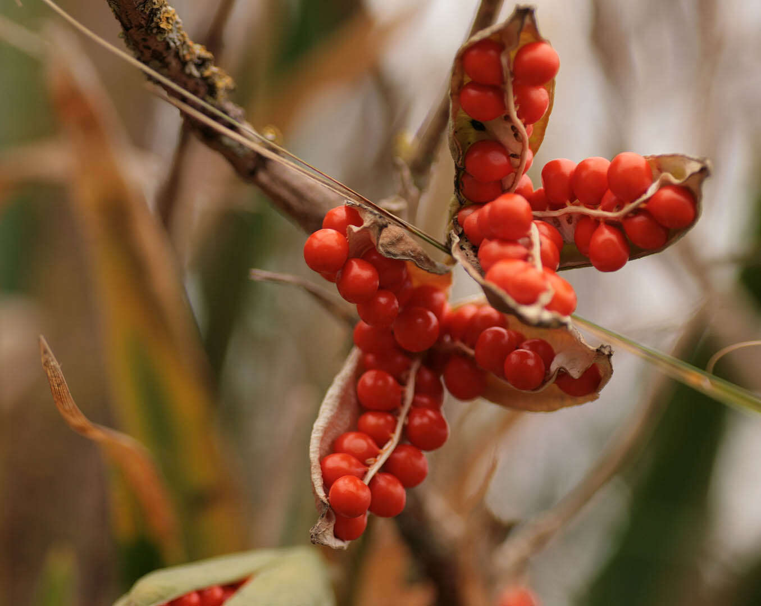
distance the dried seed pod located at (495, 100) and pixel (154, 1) Looks like 7 centimetres.
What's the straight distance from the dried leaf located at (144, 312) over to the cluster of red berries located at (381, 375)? approx 11 centimetres
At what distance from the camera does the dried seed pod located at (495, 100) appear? 17 centimetres.
